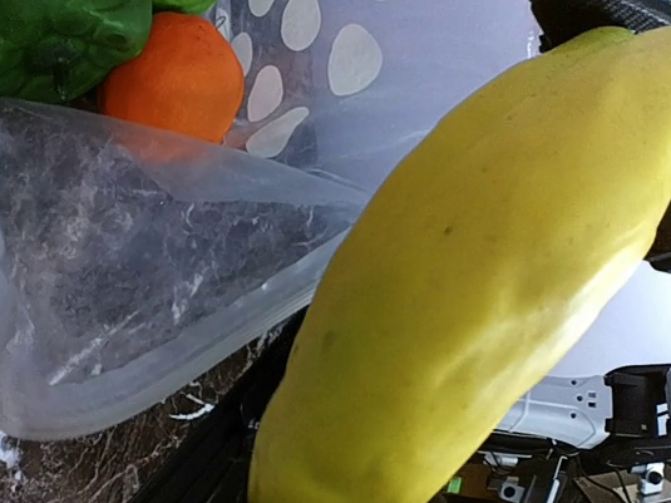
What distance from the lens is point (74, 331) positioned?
198mm

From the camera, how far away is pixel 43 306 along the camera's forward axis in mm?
178

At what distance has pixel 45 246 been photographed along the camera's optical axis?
17.8cm

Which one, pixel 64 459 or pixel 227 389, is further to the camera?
pixel 227 389

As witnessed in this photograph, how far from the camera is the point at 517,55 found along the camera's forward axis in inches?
17.90

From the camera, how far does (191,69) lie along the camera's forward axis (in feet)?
0.559

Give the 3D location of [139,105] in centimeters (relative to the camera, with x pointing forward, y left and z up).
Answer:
(16.7, 8.5, 6.3)

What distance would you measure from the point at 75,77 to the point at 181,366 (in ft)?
0.684

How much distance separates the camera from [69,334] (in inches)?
7.67

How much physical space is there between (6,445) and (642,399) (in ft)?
1.620

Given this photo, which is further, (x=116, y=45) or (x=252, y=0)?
(x=252, y=0)

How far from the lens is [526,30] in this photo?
0.439m

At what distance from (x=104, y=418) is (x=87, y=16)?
0.700 ft

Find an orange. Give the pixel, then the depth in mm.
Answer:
[169,80], 166 mm

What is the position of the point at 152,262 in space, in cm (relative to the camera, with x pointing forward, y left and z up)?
(25.6, 11.6, -0.7)

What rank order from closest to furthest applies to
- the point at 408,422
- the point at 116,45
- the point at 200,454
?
the point at 408,422 < the point at 116,45 < the point at 200,454

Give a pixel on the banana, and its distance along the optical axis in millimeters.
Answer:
(489,306), 54 millimeters

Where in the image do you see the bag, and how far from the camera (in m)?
(151,256), 0.255 m

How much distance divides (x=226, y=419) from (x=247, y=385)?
0.144ft

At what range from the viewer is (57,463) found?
18.1cm
